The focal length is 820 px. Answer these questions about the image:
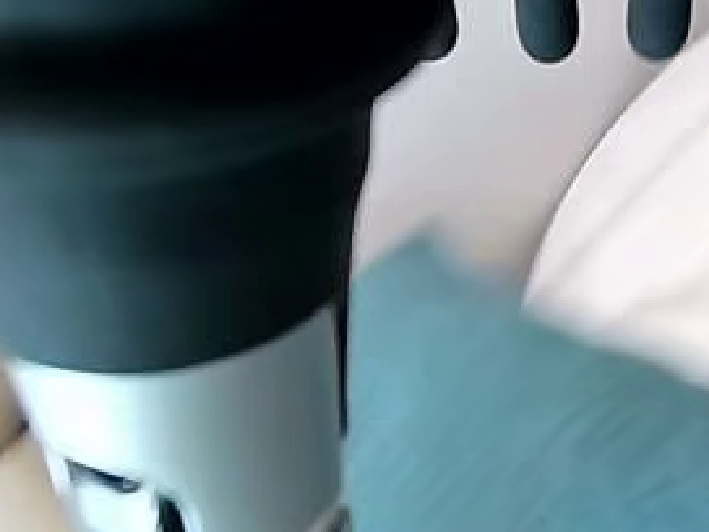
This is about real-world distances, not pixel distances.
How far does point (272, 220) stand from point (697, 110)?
85.6 centimetres

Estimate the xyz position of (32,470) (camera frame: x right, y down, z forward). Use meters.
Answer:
(-0.275, 0.178, 0.805)

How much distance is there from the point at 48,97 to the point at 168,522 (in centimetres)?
3.6

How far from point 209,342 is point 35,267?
0.038 ft

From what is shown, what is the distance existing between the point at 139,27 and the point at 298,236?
0.02m

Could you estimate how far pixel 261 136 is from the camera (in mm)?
53

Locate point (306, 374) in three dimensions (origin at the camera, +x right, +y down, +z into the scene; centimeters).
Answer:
(-0.3, 0.8, 6.5)

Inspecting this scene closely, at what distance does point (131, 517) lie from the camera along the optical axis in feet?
0.23

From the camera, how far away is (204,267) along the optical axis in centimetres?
5.6

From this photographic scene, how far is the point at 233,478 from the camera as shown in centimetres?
6.7

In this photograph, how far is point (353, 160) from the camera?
6.2 cm

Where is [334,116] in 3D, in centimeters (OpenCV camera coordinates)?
(-0.1, -1.0, 5.6)

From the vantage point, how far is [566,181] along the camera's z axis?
98.8 centimetres

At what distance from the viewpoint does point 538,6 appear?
15.9cm

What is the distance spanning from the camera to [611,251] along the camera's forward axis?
31.43 inches

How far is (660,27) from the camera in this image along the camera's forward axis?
17.2cm
